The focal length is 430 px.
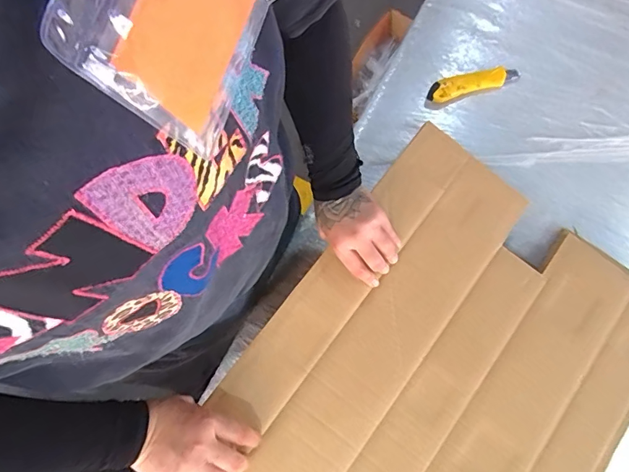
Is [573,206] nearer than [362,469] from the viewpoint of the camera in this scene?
No

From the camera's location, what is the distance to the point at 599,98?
2.288ft

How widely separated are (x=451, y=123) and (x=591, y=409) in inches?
17.94

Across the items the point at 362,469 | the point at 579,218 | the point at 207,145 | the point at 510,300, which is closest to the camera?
the point at 207,145

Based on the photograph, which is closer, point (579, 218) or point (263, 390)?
point (263, 390)

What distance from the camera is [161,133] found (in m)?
0.20

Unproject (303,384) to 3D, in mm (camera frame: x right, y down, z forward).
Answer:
(-12, 187, 538)

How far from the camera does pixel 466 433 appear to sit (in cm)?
53.4

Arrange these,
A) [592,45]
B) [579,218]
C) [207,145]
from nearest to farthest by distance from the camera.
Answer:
[207,145]
[579,218]
[592,45]

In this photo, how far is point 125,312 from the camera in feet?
0.92

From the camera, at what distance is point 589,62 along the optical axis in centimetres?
72.2

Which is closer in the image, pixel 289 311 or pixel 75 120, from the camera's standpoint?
pixel 75 120

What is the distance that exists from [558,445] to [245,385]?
403 millimetres

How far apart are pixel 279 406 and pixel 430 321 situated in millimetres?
224

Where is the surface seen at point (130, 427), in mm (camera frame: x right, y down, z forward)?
(-184, 194, 442)

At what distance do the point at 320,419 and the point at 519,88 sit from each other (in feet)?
1.99

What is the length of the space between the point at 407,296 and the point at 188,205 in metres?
0.40

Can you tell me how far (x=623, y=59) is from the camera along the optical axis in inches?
28.31

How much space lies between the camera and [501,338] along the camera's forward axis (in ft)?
1.84

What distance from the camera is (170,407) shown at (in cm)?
47.8

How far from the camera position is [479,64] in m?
0.72

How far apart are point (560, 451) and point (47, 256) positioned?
600mm

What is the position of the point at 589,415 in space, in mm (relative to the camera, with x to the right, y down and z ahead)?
(356, 233, 531)
